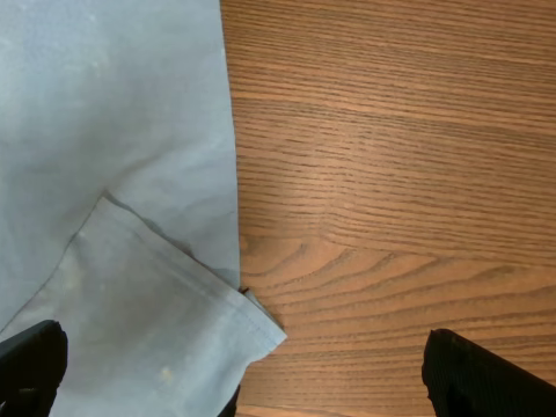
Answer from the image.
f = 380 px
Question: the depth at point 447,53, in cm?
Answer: Approx. 24.8 centimetres.

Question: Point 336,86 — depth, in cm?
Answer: Approx. 24.2 centimetres.

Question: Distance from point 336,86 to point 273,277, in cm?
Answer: Approx. 13.1 centimetres.

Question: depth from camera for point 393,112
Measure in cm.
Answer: Approx. 24.9 centimetres.

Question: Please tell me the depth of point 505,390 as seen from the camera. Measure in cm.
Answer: Approx. 7.1 centimetres.

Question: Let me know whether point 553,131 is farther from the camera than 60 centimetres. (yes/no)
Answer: No.

